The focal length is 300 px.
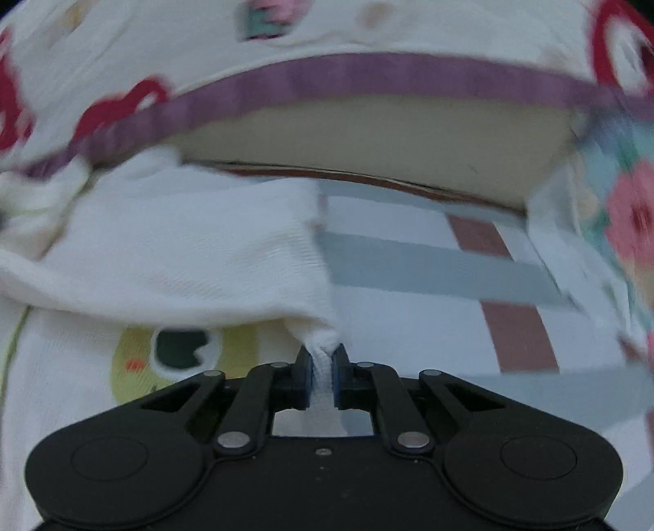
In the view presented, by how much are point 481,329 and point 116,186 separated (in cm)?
37.5

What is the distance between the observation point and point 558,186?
0.302m

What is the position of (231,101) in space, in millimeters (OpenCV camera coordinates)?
(-97, -198, 280)

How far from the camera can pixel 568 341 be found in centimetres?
20.8

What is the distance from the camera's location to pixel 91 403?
13.3 cm

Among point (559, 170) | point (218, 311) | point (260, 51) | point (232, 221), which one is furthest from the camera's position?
point (559, 170)

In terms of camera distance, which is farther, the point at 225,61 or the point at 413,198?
the point at 413,198

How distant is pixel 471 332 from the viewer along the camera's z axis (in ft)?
0.685

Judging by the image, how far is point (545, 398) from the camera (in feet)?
0.561

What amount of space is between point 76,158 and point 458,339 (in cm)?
51.3

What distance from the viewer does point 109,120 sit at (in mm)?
285

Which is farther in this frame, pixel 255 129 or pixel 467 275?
pixel 255 129

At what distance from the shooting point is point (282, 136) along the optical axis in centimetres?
31.2

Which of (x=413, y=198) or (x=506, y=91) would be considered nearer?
(x=506, y=91)

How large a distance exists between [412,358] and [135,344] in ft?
0.564

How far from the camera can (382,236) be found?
10.85 inches

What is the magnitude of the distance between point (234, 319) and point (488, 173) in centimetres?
33.7

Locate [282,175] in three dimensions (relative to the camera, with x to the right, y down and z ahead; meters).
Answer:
(-0.044, -0.123, 0.334)

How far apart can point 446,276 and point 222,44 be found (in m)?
0.324

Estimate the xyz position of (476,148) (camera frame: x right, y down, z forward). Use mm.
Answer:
(181, -156, 295)

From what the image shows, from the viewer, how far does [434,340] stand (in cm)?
20.2

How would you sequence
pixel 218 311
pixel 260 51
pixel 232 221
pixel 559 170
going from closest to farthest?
pixel 218 311 → pixel 232 221 → pixel 260 51 → pixel 559 170

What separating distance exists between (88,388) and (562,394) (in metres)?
0.337
